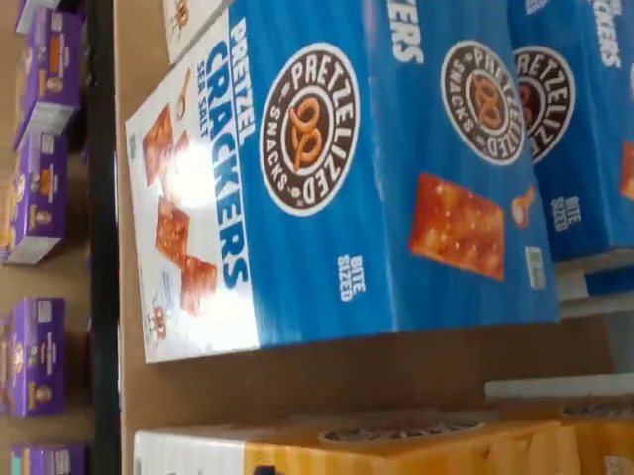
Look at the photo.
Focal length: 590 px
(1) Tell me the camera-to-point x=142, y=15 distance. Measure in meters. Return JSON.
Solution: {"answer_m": 0.375}
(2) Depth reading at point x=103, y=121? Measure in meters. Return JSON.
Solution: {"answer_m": 0.379}
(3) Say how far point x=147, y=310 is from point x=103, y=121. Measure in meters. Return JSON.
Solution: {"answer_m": 0.134}
